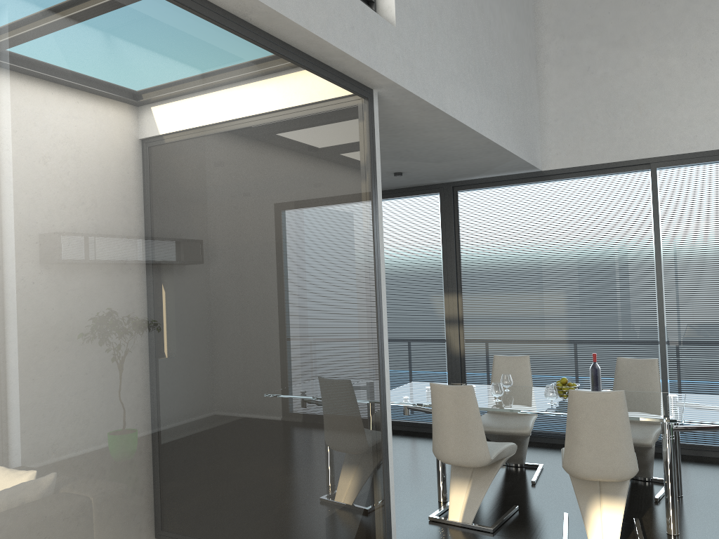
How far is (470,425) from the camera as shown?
13.5 ft

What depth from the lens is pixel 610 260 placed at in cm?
591

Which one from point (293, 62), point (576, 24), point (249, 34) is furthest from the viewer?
point (576, 24)

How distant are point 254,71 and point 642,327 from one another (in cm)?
469

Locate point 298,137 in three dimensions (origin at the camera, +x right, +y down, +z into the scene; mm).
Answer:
(-268, -574, 2714)

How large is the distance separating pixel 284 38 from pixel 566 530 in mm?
3384

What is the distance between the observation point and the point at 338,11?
2.77 metres

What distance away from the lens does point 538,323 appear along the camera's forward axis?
6241 mm

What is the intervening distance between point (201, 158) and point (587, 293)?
4763 millimetres

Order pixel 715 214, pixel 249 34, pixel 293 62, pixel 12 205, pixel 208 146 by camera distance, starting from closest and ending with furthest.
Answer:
pixel 12 205 → pixel 208 146 → pixel 249 34 → pixel 293 62 → pixel 715 214

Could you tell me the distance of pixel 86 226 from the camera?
1.76 meters

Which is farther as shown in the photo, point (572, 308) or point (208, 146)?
point (572, 308)

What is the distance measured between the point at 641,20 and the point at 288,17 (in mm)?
4602

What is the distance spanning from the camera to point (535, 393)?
4.89 meters

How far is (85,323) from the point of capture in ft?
5.72

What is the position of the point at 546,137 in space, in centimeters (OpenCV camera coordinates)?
(186, -131, 617)

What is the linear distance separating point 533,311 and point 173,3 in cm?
497

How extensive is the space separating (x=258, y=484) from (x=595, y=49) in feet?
17.5

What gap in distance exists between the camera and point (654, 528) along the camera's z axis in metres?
4.02

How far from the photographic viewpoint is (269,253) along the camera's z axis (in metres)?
2.50

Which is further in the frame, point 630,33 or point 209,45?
point 630,33

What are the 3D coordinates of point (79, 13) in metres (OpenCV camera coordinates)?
(-0.80, -0.73, 1.77)

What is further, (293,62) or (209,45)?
(293,62)
